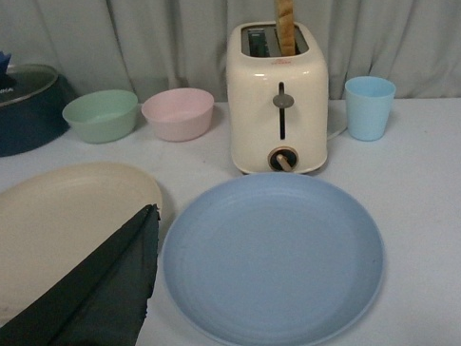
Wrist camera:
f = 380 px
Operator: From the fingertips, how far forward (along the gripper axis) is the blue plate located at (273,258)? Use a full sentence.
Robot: The gripper's remaining advance to be level with the blue plate is 0.204 metres.
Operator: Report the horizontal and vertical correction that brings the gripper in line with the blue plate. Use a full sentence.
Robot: Relative to where the gripper currently aims, the blue plate lies 0.001 metres to the left and 0.262 metres down.
